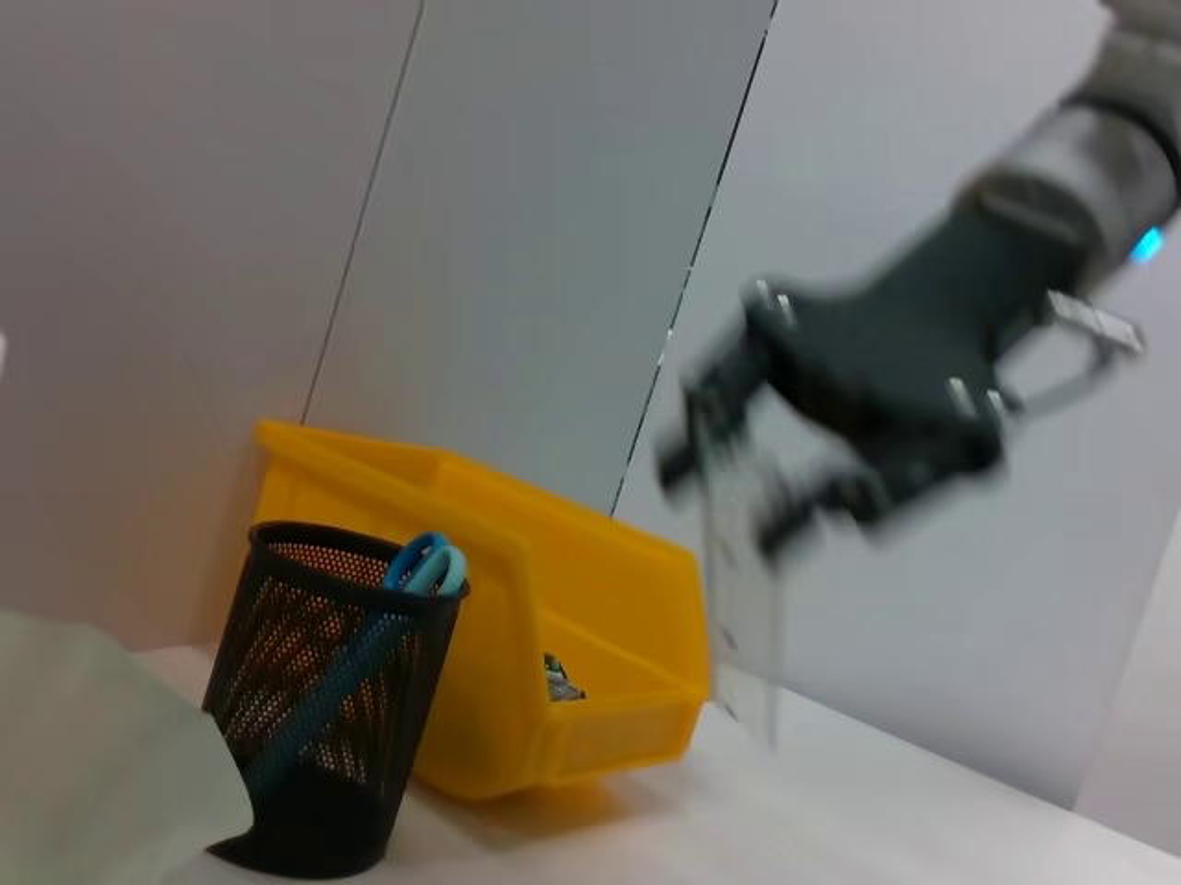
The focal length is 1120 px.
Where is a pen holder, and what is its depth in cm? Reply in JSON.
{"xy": [314, 616], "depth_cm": 37.7}
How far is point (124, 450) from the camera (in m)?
0.500
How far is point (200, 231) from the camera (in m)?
0.499
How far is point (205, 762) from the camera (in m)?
0.333
